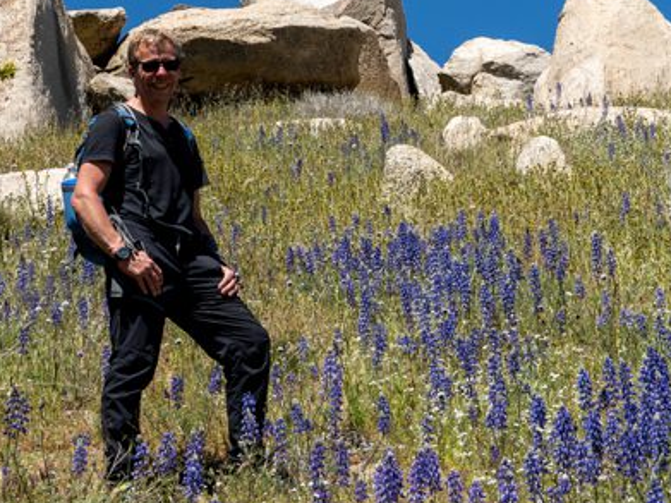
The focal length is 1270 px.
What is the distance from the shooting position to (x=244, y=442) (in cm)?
567

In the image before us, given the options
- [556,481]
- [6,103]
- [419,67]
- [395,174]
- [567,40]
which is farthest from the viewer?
[419,67]

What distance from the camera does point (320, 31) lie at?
20.8 meters

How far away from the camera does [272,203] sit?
11.8m

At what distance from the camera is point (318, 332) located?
7953mm

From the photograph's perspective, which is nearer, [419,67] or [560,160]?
[560,160]

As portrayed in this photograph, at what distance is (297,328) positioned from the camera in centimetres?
806

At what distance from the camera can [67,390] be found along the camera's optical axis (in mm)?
7102

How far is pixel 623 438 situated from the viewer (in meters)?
4.89

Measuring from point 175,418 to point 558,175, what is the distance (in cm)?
607

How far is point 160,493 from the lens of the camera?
5.55m

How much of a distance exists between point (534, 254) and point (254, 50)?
11964 millimetres

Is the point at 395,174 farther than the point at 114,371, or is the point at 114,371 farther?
the point at 395,174

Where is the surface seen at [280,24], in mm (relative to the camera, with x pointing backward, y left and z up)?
(-20475, 893, 3680)

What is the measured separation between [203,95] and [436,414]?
15293mm

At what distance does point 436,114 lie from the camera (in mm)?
18726

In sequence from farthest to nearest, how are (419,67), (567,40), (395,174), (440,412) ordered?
(419,67)
(567,40)
(395,174)
(440,412)

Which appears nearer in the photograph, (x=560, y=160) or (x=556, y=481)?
(x=556, y=481)

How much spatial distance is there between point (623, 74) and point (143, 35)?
1601 centimetres

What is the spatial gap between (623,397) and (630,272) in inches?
127

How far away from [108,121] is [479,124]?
991 cm

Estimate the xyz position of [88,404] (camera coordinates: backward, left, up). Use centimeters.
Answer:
(-698, 133, -81)

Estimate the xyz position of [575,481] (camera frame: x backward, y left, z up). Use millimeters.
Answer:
(-4993, -918, -871)
